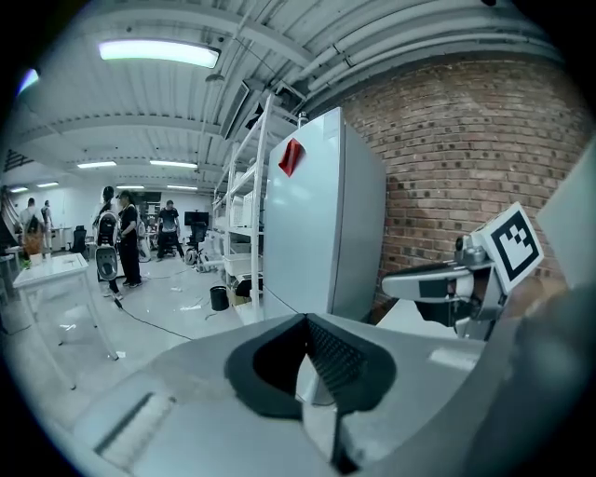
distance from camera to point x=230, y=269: 1123 mm
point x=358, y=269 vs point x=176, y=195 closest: point x=358, y=269
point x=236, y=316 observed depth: 1394 mm
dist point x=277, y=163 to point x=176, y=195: 5043 mm
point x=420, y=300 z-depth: 119 mm
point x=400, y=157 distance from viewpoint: 712 mm
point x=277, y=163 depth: 692 mm
